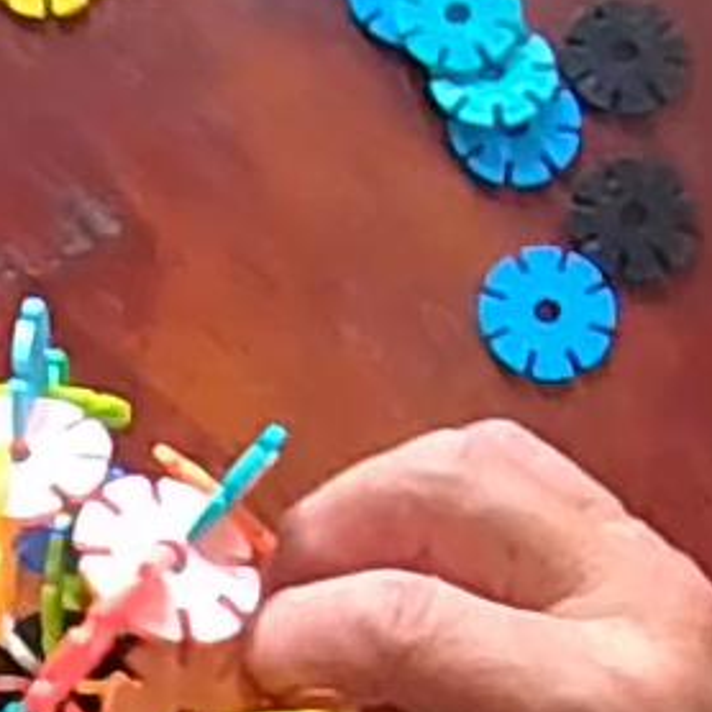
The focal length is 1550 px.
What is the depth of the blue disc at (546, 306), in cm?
37.1
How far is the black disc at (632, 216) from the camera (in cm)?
37.7
